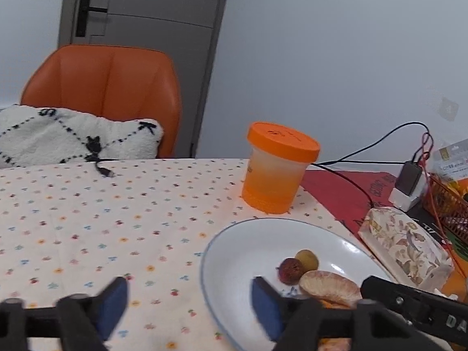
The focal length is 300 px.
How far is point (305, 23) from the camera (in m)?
0.99
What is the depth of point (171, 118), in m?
0.79
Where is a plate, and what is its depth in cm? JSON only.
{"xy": [214, 257], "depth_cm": 27.0}
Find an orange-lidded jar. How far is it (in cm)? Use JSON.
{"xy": [277, 167], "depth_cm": 38.2}
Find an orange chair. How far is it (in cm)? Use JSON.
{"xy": [104, 98], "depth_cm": 84.3}
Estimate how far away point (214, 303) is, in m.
0.22
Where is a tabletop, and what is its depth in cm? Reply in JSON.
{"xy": [31, 232], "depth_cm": 29.8}
